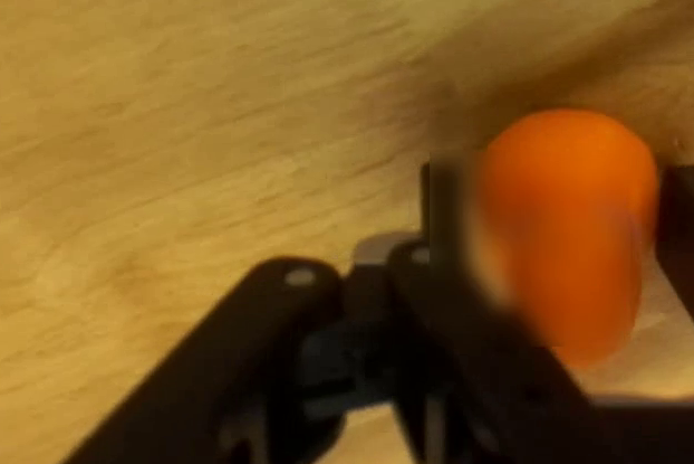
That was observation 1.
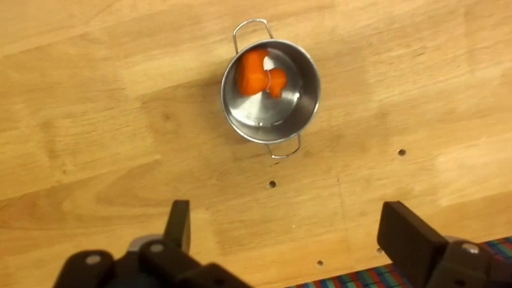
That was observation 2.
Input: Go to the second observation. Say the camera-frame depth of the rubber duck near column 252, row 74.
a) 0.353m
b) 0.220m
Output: a)
